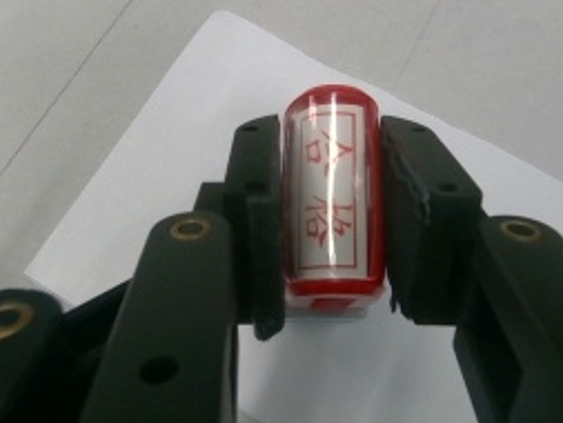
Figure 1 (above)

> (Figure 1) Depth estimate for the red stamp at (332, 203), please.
Around 10 cm
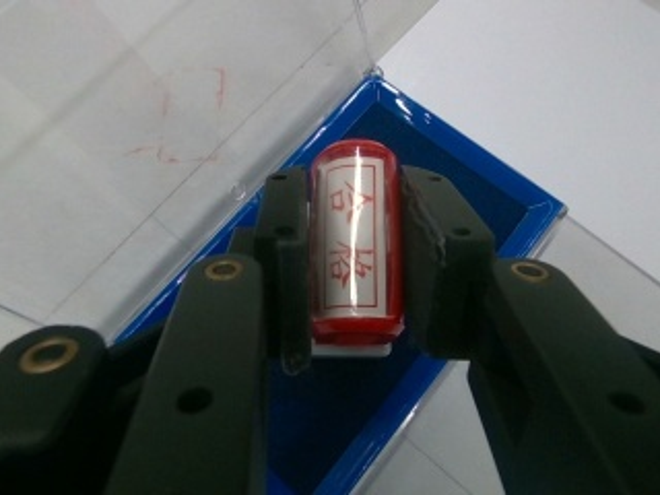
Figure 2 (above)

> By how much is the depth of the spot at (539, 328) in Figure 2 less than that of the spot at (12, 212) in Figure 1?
8 cm
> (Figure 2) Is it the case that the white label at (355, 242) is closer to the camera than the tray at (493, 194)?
Yes
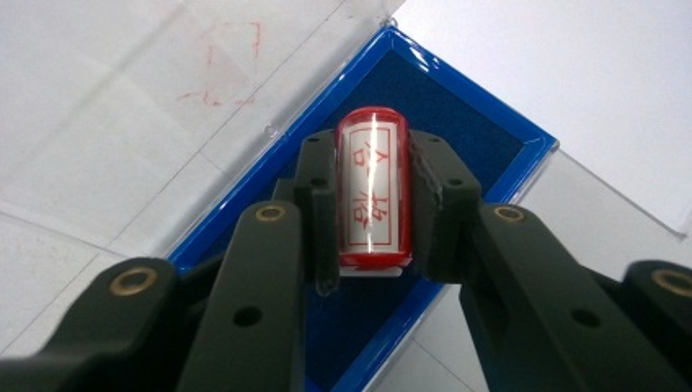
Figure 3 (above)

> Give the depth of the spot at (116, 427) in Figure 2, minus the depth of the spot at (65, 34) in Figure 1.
-9 cm
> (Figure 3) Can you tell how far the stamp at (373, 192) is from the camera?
Around 10 cm
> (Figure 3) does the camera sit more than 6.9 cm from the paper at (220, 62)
Yes
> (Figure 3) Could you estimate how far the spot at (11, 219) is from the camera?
Around 15 cm
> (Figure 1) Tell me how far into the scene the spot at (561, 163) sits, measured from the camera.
Around 15 cm
